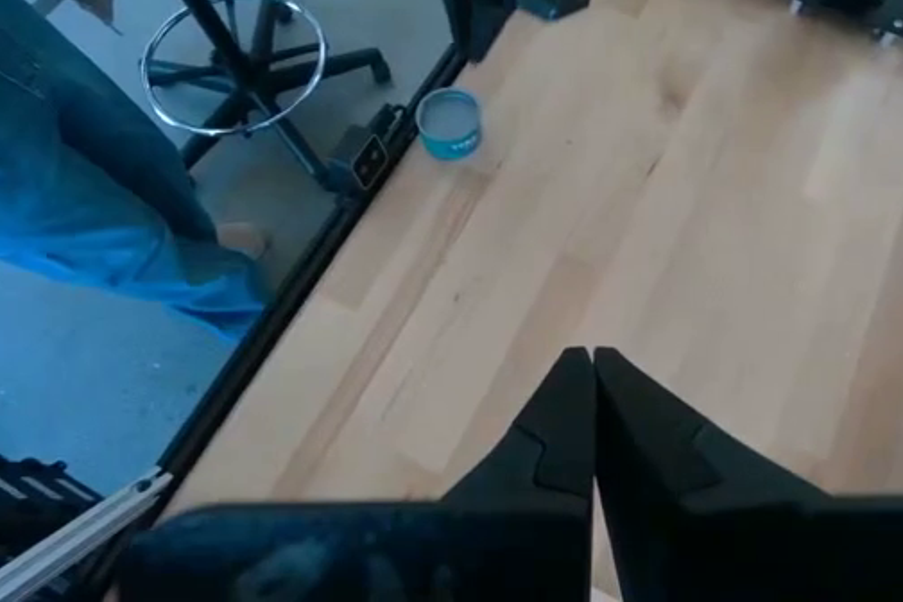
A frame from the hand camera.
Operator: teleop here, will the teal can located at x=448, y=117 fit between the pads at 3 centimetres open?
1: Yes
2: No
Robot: 2
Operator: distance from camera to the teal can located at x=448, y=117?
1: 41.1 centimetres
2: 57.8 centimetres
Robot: 2
